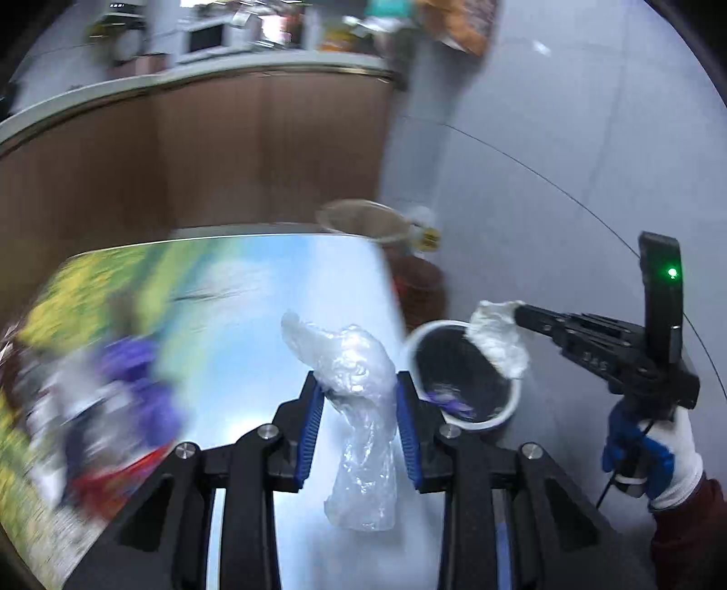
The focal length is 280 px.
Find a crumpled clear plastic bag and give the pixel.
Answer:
(359, 390)

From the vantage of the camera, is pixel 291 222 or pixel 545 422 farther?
pixel 291 222

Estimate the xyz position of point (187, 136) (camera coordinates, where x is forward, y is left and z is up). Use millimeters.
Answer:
(753, 644, 630)

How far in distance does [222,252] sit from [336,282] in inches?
6.54

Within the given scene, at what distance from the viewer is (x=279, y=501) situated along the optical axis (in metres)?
0.16

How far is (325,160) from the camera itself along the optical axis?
942 mm

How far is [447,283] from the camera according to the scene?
834 mm

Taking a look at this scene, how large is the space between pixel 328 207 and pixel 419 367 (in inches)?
22.07

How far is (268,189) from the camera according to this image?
987 millimetres

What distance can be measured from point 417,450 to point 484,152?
2.367 feet

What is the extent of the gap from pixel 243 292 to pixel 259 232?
92.0 cm

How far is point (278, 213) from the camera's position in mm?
1070

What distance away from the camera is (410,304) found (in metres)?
0.76

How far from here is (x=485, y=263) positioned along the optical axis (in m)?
0.63

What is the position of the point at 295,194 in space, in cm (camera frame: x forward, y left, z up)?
(102.2, 25.5, 44.0)

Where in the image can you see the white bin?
[415, 344]

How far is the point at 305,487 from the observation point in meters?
0.17

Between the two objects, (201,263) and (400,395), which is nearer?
(400,395)

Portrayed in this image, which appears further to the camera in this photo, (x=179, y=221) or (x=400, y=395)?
(x=179, y=221)
